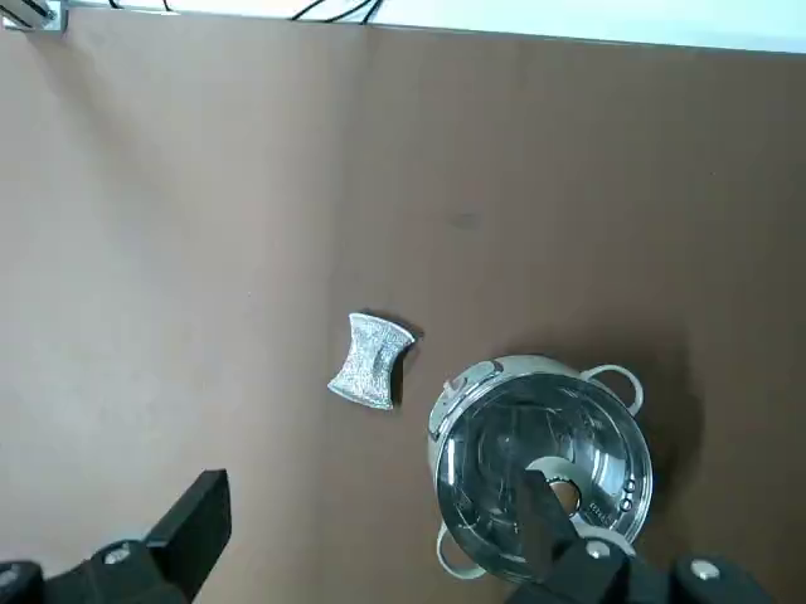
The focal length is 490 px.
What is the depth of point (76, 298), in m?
0.687
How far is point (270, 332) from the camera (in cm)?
68.1
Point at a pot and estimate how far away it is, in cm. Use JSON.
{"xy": [513, 414], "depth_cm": 64.8}
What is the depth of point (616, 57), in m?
0.665
